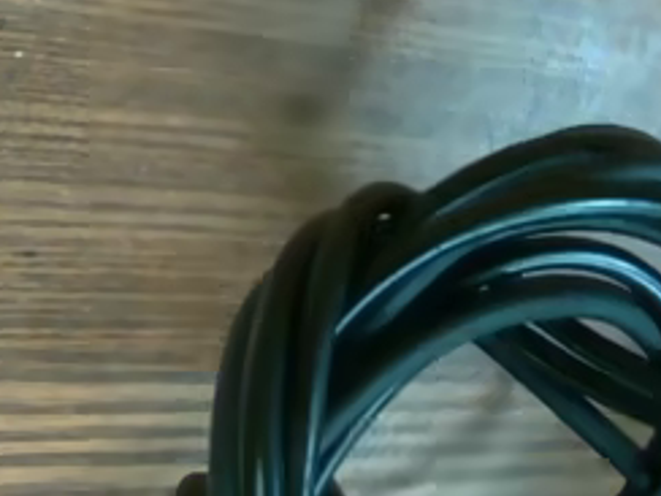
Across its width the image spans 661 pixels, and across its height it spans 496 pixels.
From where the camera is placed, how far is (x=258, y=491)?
0.080 m

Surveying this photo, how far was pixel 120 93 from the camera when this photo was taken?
13.5cm

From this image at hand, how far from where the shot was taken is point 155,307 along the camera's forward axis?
0.486 feet

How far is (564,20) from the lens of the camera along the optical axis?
16.3cm

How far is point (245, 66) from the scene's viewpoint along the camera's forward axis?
0.465 ft

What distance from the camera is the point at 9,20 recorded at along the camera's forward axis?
0.126 meters

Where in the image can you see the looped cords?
(562, 332)

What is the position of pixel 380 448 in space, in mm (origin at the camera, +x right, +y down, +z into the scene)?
(9, 39, 175)

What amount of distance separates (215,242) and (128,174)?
0.019 m

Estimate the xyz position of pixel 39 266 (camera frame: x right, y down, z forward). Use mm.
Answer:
(-47, 3, 138)

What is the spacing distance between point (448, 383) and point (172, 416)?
5.6 cm

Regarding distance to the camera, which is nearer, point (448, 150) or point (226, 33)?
point (226, 33)

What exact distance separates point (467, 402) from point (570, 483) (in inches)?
1.45

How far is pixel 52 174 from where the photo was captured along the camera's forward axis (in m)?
0.135

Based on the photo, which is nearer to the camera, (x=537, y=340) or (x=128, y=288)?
(x=537, y=340)

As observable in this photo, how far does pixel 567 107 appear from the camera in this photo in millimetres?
169

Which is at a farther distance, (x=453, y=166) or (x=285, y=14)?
(x=453, y=166)

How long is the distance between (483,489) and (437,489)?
0.011m
